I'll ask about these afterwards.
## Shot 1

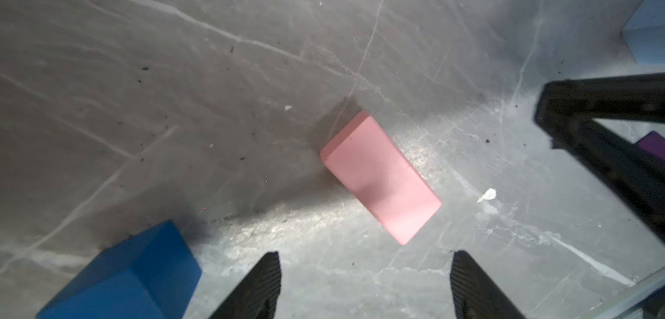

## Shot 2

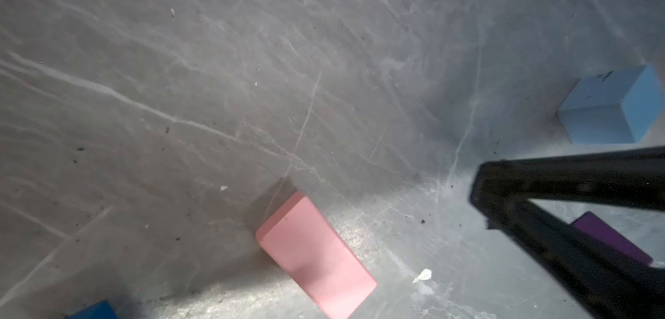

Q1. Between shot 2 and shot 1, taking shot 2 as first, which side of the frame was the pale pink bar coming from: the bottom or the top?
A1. the bottom

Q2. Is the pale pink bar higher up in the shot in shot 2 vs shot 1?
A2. no

